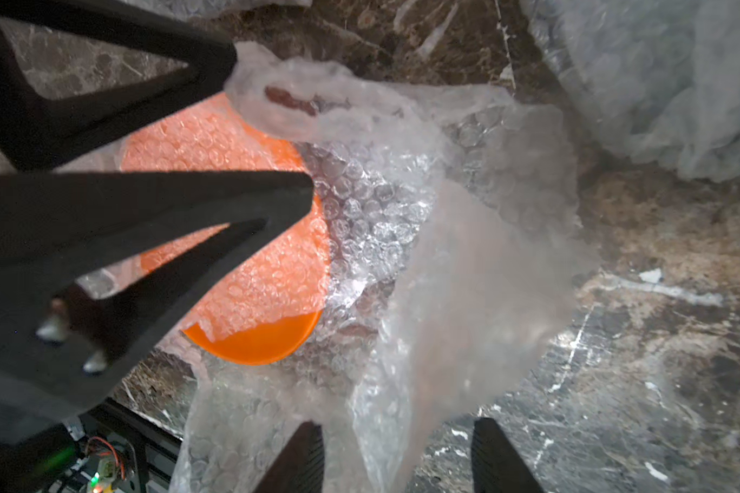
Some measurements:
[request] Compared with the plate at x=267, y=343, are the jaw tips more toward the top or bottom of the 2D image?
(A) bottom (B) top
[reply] A
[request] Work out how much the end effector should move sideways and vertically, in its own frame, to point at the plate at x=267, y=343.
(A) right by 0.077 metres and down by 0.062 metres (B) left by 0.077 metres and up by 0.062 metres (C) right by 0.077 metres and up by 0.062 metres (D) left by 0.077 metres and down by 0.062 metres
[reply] D
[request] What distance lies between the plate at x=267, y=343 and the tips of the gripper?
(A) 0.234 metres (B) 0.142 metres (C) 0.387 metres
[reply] B
